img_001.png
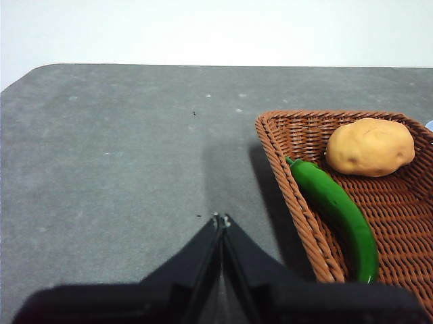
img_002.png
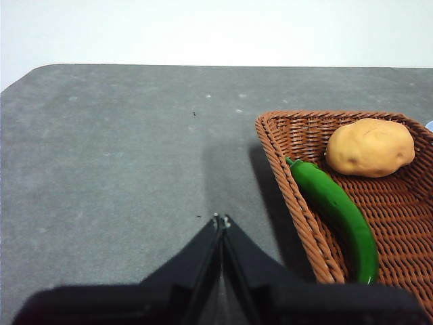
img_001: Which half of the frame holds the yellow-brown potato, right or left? right
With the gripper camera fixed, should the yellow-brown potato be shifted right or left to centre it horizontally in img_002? left
